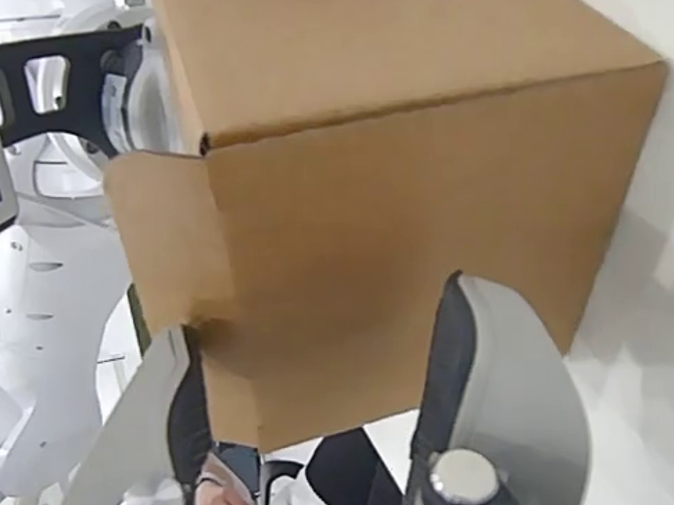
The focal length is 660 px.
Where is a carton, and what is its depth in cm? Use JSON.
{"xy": [418, 86], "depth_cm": 10.5}
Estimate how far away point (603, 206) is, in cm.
12.7
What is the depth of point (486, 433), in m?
0.093
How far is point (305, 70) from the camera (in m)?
0.110
